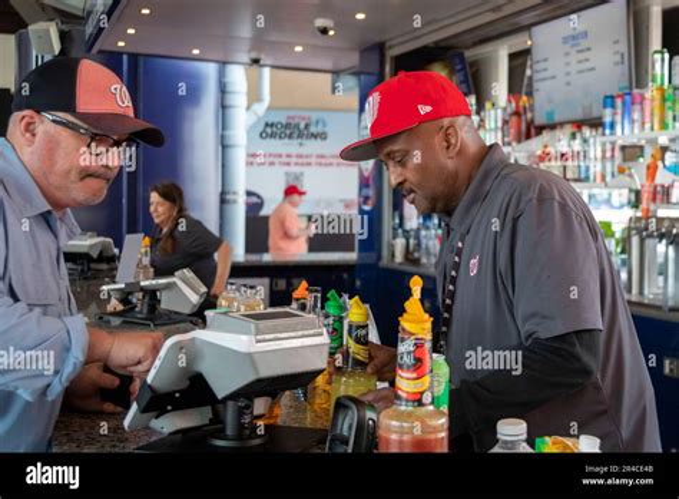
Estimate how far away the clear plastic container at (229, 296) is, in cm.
192.6
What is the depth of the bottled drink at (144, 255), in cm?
372.1
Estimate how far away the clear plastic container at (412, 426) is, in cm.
106.7
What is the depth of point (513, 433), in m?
1.060
